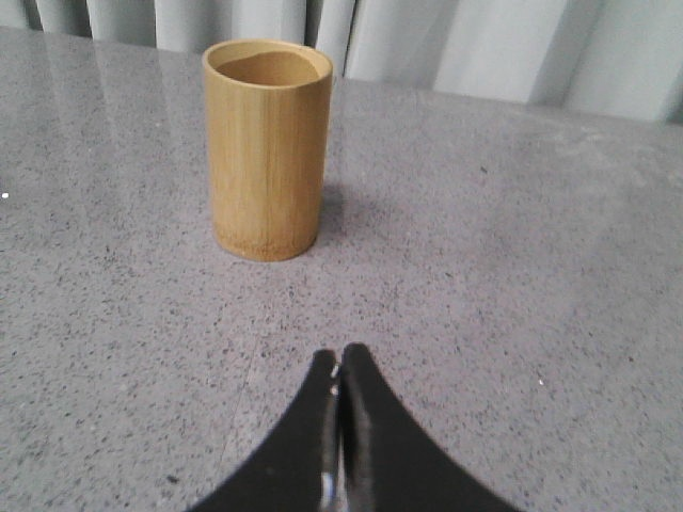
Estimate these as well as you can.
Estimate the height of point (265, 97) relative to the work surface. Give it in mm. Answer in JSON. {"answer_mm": 122}
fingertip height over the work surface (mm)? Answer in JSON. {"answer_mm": 147}
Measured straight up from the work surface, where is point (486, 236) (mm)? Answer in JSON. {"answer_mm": 0}
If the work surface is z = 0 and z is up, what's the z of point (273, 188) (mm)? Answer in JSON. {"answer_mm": 61}
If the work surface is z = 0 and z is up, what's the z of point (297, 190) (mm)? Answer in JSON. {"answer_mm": 57}
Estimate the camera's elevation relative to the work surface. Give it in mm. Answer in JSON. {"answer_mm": 243}
